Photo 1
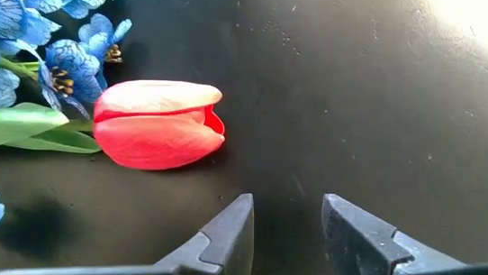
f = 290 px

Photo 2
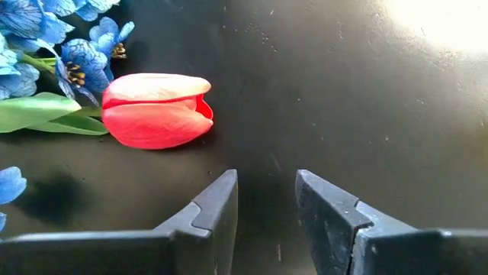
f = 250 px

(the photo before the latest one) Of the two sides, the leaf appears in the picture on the left.
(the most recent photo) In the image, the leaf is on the left.
